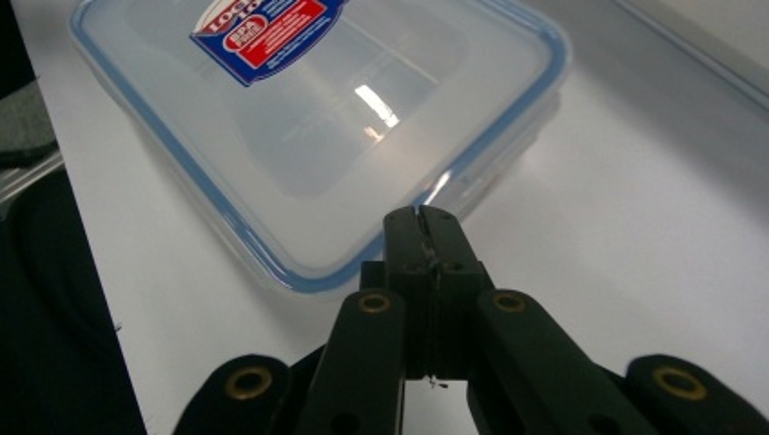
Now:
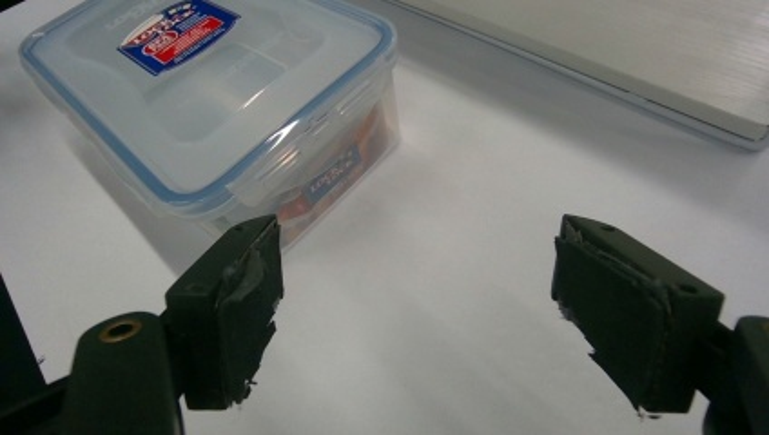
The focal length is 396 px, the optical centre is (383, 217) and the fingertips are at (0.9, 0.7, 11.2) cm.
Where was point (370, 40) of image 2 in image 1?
[535, 57]
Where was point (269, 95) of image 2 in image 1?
[409, 127]
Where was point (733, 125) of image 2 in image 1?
out of view
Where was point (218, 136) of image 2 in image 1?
[345, 189]
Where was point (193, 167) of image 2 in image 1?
[314, 235]
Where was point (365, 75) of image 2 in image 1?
[530, 115]
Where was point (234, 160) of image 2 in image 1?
[370, 227]
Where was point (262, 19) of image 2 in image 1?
[379, 5]
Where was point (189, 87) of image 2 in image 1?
[294, 109]
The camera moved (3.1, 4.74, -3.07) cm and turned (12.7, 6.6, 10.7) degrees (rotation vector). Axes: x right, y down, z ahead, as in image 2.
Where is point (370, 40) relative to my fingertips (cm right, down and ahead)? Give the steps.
In image 1: (535, 57)
Lens distortion: small
Corrected for the turn = (535, 57) rotated by (-12.7, -6.6, -10.7) degrees = (456, 137)
Shift in y = 137 - 40 = 97 px
Pixels from centre = 137 - 217 = -80 px
Depth = (focal length * move down - pixels from centre * move ahead) / shift = (396 * 4.74 - (-80) * (-3.07)) / 97 = (1877.04 - 245.6) / 97 = 1631.44 / 97 = 16.8 cm
Right of the camera = (x - centre x) * depth / focal length = (370 - 383) * 16.8 / 396 = -0.6 cm
Down from the camera = (y - centre y) * depth / focal length = (40 - 217) * 16.8 / 396 = -7.5 cm
From the fingertips = (right, down, depth) - fingertips = (-0.6, -7.5, 16.8) - (0.9, 0.7, 11.2) = (-1.5, -8.2, 5.6) cm
Between the fingers? no
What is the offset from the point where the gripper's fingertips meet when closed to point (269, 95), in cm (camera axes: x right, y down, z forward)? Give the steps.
In image 1: (409, 127)
Lens distortion: small
Corrected for the turn = (409, 127) rotated by (-12.7, -6.6, -10.7) degrees = (355, 217)
Shift in y = 217 - 95 = 122 px
Pixels from centre = 217 - 217 = 0 px
Depth = (focal length * move down - pixels from centre * move ahead) / shift = (396 * 4.74 - 0 * (-3.07)) / 122 = (1877.04 - 0) / 122 = 1877.04 / 122 = 15.4 cm
Right of the camera = (x - centre x) * depth / focal length = (269 - 383) * 15.4 / 396 = -4.4 cm
Down from the camera = (y - centre y) * depth / focal length = (95 - 217) * 15.4 / 396 = -4.7 cm
From the fingertips = (right, down, depth) - fingertips = (-4.4, -4.7, 15.4) - (0.9, 0.7, 11.2) = (-5.3, -5.4, 4.2) cm
Between the fingers? no
